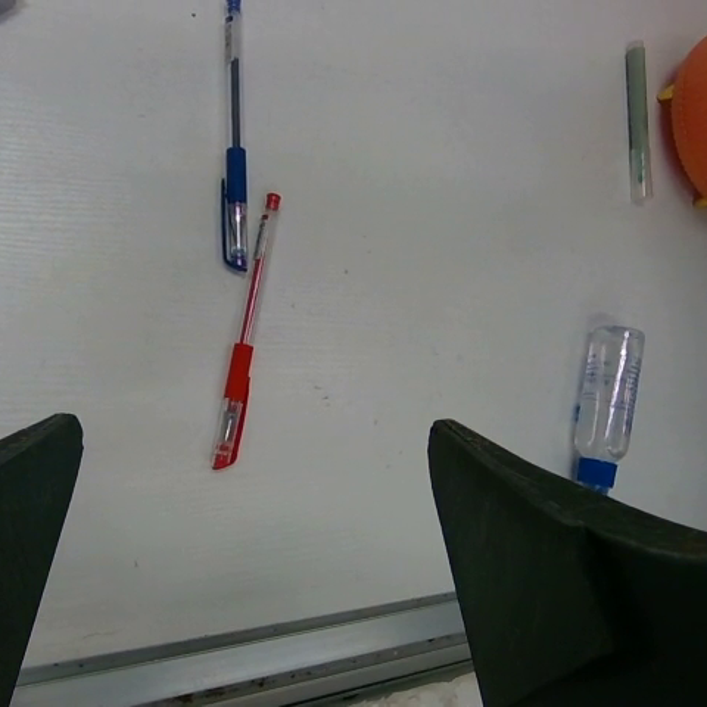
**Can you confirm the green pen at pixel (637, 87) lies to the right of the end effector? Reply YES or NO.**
YES.

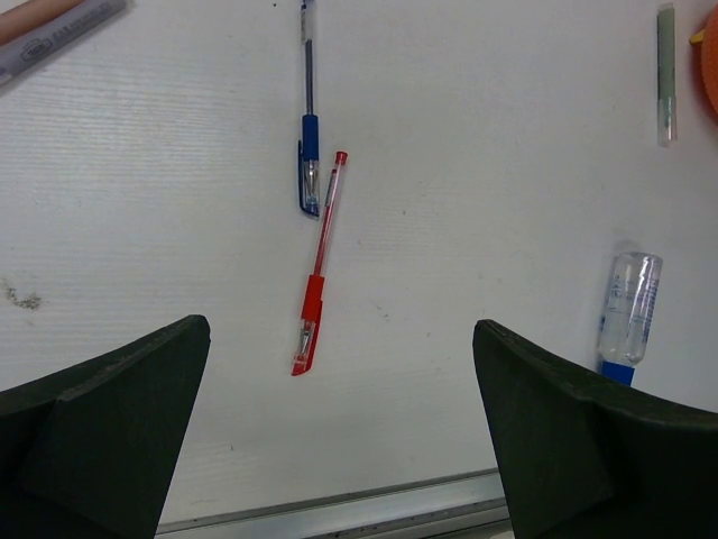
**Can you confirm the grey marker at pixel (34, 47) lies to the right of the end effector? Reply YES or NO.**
NO.

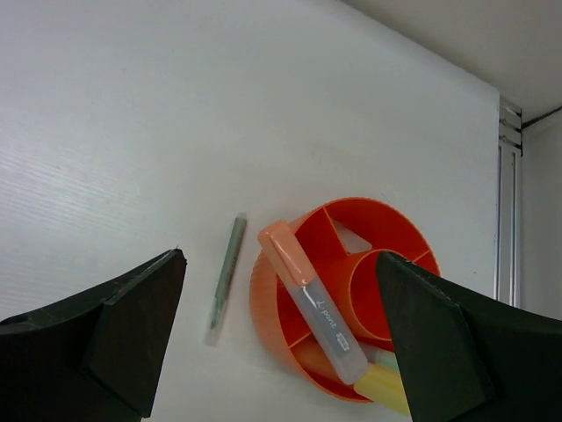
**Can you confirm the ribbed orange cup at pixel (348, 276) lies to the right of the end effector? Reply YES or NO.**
YES.

